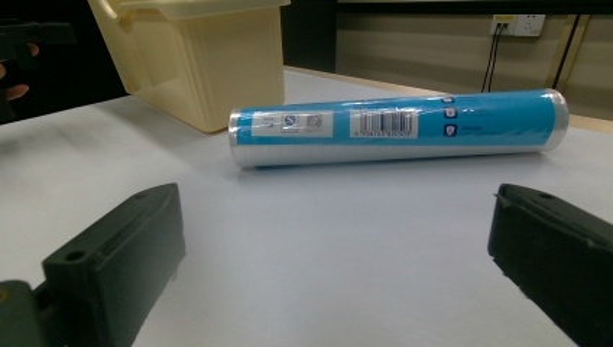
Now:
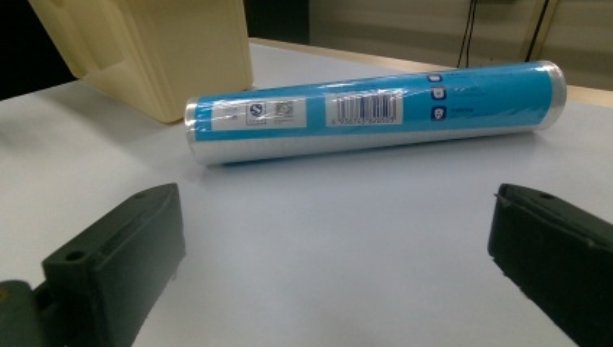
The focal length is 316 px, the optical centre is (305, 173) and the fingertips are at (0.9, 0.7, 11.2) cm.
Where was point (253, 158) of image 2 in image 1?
[284, 163]
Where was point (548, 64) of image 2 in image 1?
[553, 92]
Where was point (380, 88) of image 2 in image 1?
[399, 107]
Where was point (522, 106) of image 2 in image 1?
[527, 127]
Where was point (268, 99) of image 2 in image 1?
[300, 111]
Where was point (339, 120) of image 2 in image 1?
[361, 132]
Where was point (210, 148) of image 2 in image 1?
[248, 151]
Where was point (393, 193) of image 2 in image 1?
[407, 197]
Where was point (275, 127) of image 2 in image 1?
[305, 136]
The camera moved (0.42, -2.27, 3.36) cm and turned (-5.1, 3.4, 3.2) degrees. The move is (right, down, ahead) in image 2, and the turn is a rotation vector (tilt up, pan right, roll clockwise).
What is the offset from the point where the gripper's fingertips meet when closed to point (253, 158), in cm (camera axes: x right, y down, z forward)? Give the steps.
Match in image 1: (284, 163)
Lens distortion: small
Corrected for the turn = (284, 163) rotated by (5.1, -3.4, -3.2) degrees = (264, 136)
Parallax in y = 136 − 158 = -22 px
Pixels from centre = 136 − 173 = -37 px
Depth = (focal length × move down − pixels from centre × move ahead) / parallax = (316 × (-2.27) − (-37) × 3.36) / (-22) = (-717.32 − (-124.32)) / (-22) = -593 / (-22) = 27.0 cm
Right of the camera = (x − centre x) × depth / focal length = (253 − 305) × 27.0 / 316 = -4.4 cm
Down from the camera = (y − centre y) × depth / focal length = (158 − 173) × 27.0 / 316 = -1.3 cm
From the fingertips = (right, down, depth) − fingertips = (-4.4, -1.3, 27.0) − (0.9, 0.7, 11.2) = (-5.3, -2.0, 15.8) cm
Between the fingers? no
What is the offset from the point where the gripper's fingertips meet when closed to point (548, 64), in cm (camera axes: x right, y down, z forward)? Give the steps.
Match in image 1: (553, 92)
Lens distortion: small
Corrected for the turn = (553, 92) rotated by (5.1, -3.4, -3.2) degrees = (525, 52)
Parallax in x = 525 − 548 = -23 px
Pixels from centre = 525 − 305 = 220 px
Depth = (focal length × move right − pixels from centre × move ahead) / parallax = (316 × 0.42 − 220 × 3.36) / (-23) = (132.72 − 739.2) / (-23) = -606.48 / (-23) = 26.4 cm
Right of the camera ≈ 20.6 cm
Down from the camera ≈ -9.2 cm
From the fingertips = (right, down, depth) − fingertips = (20.6, -9.2, 26.4) − (0.9, 0.7, 11.2) = (19.7, -9.9, 15.2) cm
Between the fingers? no
